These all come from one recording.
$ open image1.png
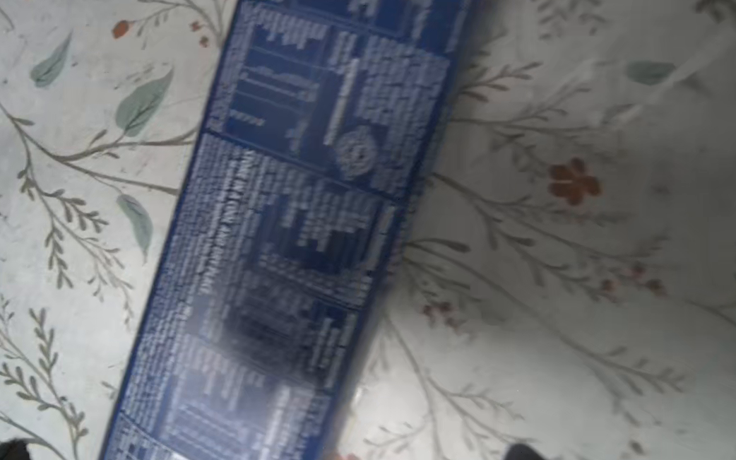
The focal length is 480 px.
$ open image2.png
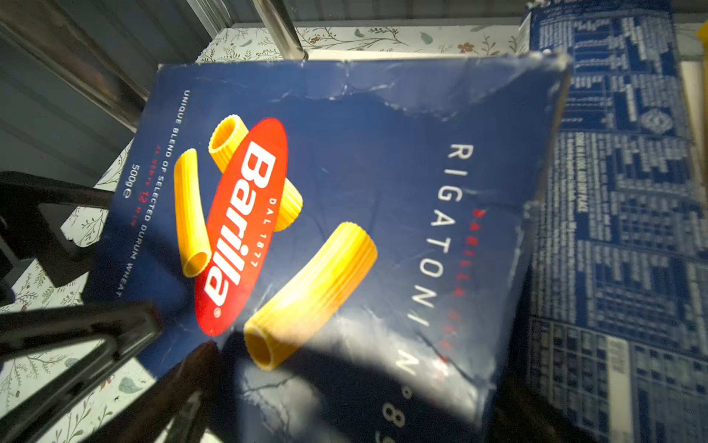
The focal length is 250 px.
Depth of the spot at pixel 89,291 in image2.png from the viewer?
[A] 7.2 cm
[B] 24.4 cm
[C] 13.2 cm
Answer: [C] 13.2 cm
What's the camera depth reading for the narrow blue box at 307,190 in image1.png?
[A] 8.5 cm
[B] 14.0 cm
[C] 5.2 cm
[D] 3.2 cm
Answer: [B] 14.0 cm
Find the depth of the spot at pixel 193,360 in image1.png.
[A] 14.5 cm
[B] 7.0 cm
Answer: [A] 14.5 cm
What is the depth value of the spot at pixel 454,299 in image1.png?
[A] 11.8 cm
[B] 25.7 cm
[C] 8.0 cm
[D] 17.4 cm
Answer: [D] 17.4 cm
